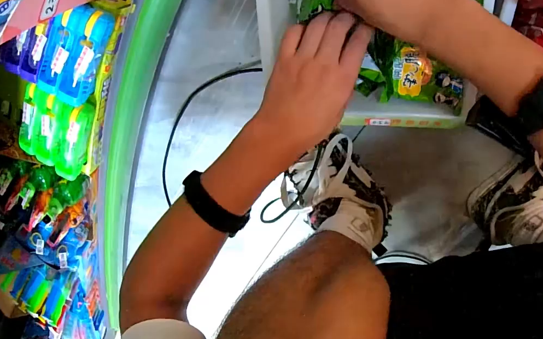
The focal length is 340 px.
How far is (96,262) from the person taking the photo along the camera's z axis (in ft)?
1.738

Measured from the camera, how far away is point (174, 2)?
29.1 centimetres

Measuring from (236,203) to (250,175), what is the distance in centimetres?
3.2

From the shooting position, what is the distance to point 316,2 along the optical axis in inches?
12.60

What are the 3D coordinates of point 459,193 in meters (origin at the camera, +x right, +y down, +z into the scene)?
(0.329, 0.039, 0.526)

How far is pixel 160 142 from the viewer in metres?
0.579

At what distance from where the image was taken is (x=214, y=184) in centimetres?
34.0

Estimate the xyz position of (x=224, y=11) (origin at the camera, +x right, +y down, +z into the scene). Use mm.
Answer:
(-76, -218, 430)

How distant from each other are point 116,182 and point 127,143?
2.64 inches

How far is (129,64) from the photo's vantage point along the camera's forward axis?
12.52 inches

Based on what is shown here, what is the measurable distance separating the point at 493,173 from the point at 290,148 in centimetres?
38.5

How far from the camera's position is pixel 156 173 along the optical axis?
0.622 meters

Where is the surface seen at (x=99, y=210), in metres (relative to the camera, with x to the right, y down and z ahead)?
(-0.256, 0.052, 0.442)

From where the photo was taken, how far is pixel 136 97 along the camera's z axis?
357 mm

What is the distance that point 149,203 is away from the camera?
0.663m
